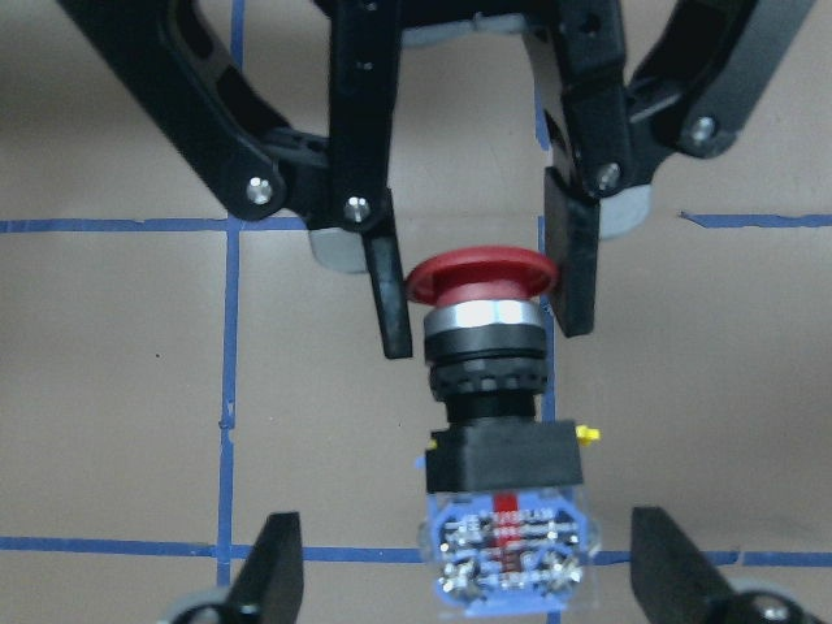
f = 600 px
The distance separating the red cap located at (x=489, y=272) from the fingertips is 7 cm.
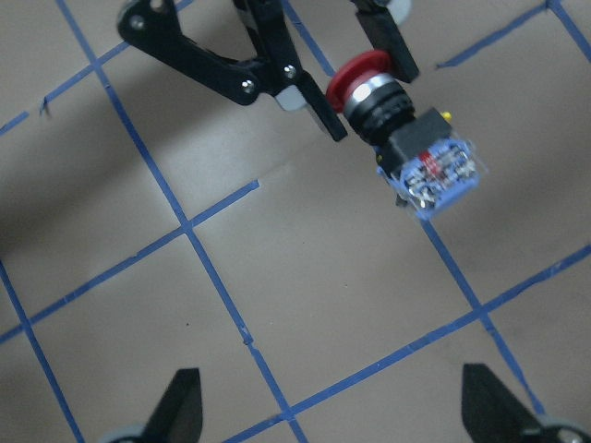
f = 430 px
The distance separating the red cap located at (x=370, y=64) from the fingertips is 20 cm.
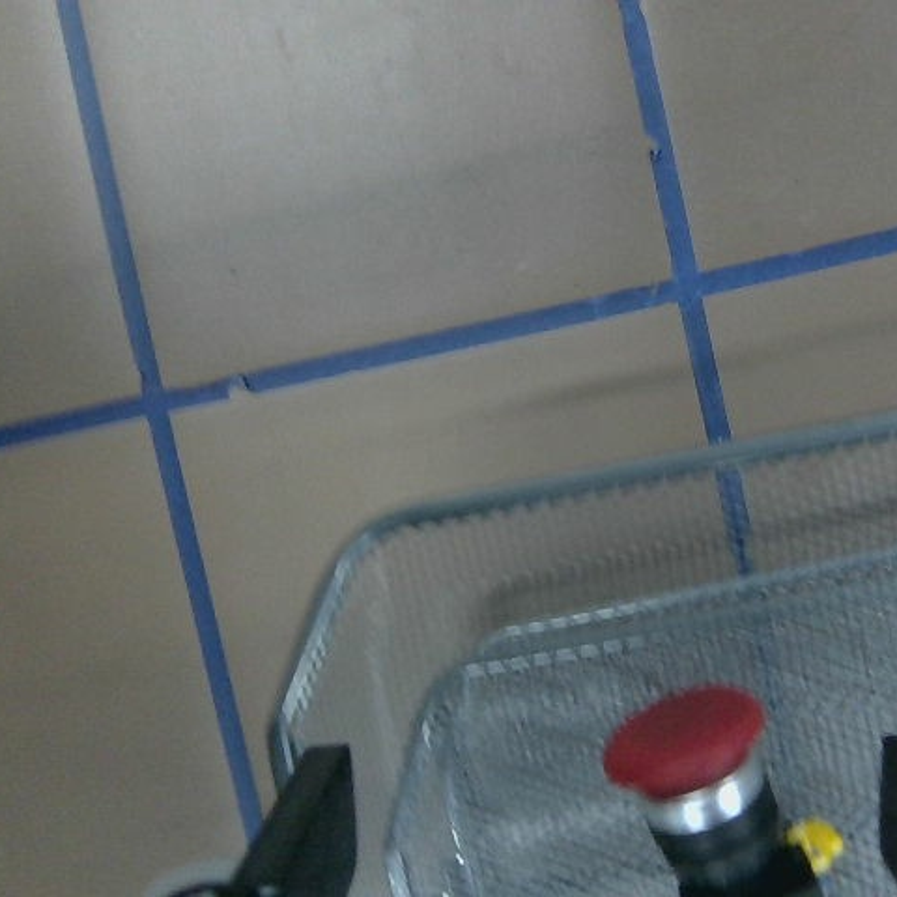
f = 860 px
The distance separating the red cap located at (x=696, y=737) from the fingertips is 6 cm.
